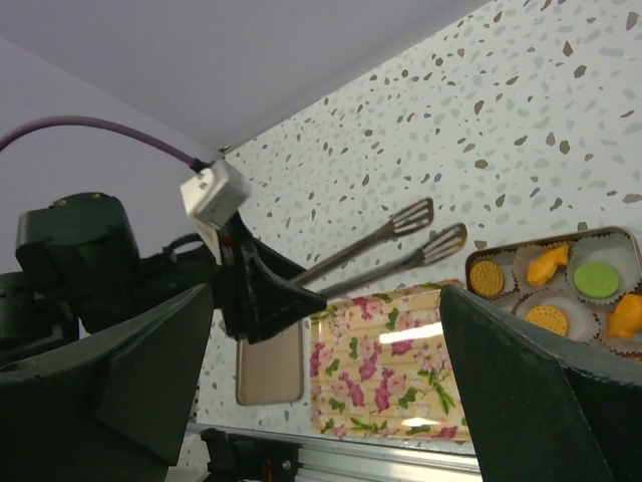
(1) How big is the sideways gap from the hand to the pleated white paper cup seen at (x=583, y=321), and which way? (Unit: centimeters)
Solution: Estimate: 29.4 cm to the right.
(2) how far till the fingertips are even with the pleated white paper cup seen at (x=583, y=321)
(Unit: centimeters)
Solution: Roughly 14.0 cm ahead of the tips.
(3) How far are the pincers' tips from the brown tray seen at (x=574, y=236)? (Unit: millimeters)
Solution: About 419 mm from the brown tray seen at (x=574, y=236).
